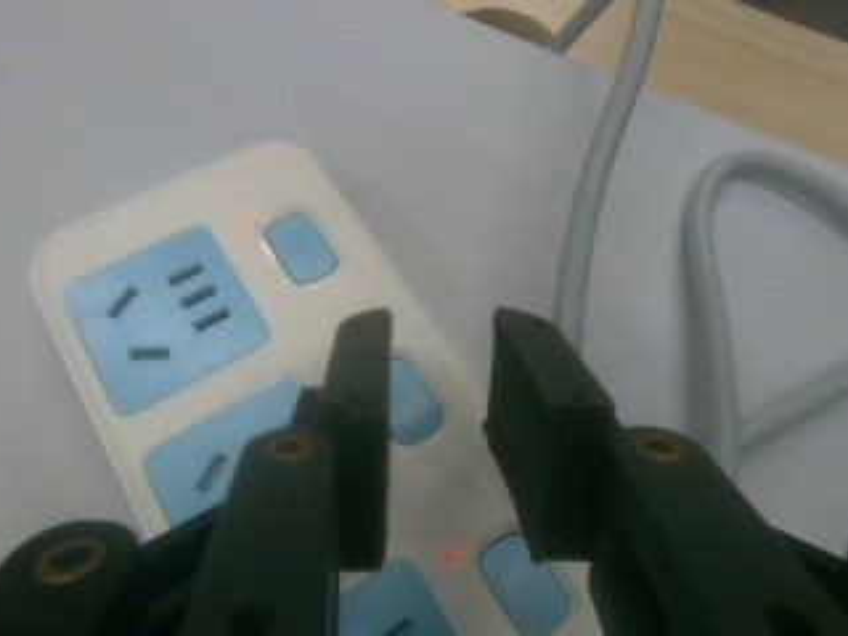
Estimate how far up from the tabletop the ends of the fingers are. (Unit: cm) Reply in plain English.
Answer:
The tips are 4.0 centimeters up.
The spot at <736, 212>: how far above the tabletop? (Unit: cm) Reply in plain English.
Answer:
It's 0.0 centimeters up.
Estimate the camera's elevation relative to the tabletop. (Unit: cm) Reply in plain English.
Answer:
It's 14.5 centimeters up.
